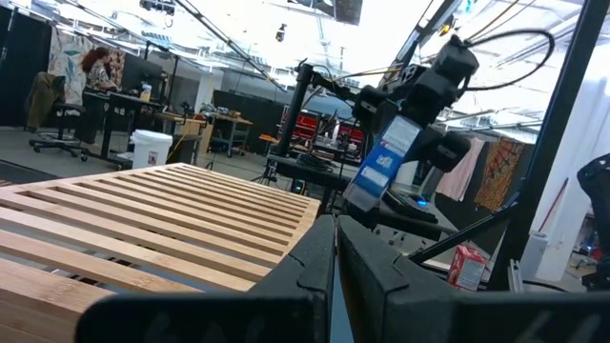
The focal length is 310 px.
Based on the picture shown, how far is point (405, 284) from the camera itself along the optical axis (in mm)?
61

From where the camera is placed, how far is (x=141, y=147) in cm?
352.7

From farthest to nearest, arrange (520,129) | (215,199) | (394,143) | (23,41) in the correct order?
(520,129)
(23,41)
(394,143)
(215,199)

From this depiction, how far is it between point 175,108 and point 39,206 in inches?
205.06

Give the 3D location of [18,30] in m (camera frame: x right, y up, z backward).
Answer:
(-3.536, 1.756, -3.751)

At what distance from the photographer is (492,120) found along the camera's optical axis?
4.75 meters

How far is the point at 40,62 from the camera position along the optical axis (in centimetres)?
396.5

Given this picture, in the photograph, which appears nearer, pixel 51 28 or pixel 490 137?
pixel 51 28

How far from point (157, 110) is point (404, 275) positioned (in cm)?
463.1

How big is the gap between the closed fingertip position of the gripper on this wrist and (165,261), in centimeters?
13.8

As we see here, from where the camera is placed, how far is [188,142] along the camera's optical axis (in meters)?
4.57

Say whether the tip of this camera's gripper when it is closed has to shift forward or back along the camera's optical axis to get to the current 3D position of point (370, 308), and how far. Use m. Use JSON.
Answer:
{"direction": "back", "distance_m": 0.042}

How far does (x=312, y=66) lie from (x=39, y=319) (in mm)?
1241

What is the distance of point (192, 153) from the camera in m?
4.68

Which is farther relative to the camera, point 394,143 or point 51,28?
point 51,28

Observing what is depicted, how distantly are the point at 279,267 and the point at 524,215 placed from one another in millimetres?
815

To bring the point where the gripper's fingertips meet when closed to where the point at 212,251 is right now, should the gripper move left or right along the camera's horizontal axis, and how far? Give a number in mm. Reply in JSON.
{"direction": "left", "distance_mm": 81}

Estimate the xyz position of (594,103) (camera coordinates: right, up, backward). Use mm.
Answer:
(3168, 786, -3378)

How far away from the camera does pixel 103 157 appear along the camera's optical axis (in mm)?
3953

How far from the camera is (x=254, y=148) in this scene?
5.26 meters

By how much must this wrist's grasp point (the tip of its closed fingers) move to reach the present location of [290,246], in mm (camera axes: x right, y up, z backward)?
(-26, -46, -172)

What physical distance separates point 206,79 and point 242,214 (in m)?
5.18

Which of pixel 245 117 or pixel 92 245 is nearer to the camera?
pixel 92 245

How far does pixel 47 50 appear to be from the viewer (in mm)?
4035

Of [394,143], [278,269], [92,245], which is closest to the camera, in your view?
[278,269]

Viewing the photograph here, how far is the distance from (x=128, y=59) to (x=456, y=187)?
5.56 meters

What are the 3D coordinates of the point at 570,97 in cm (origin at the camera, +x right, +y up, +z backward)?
(57.9, 16.9, -67.3)
